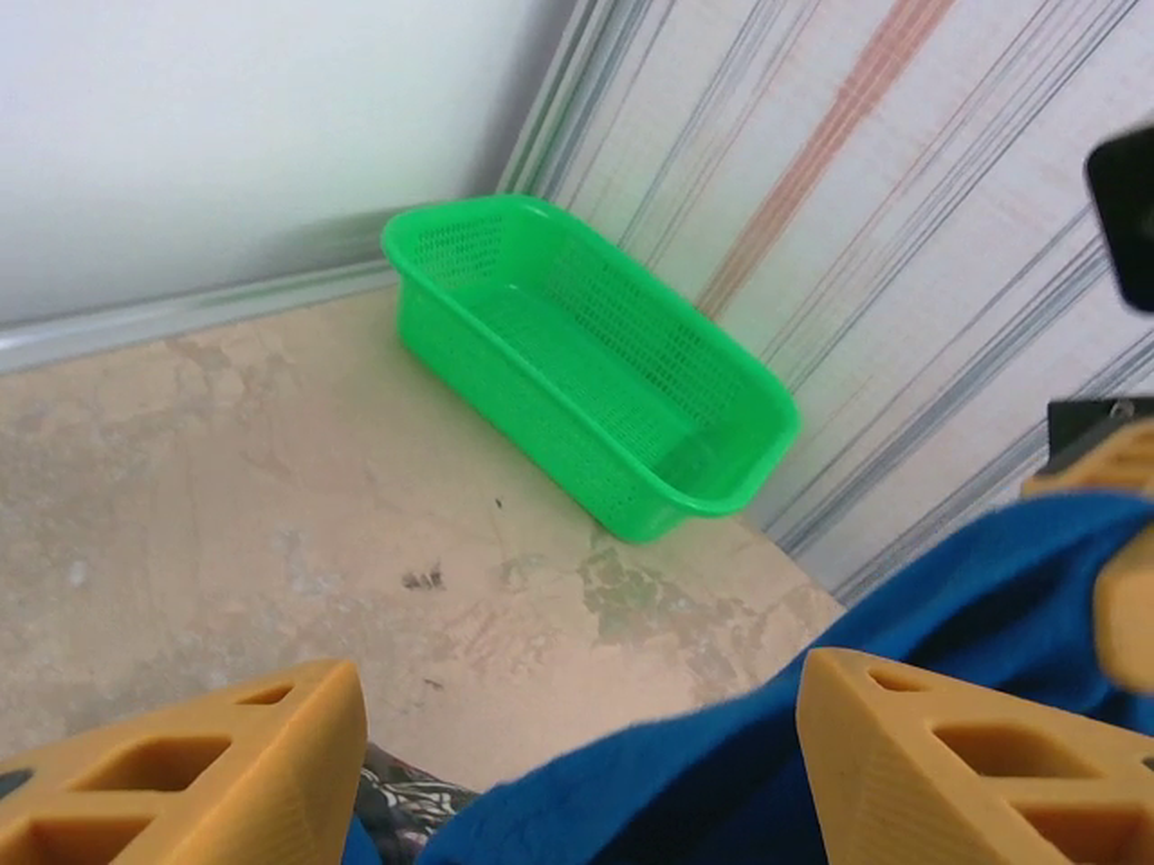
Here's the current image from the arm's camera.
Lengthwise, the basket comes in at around 37.4 cm.
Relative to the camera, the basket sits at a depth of 75.1 cm.
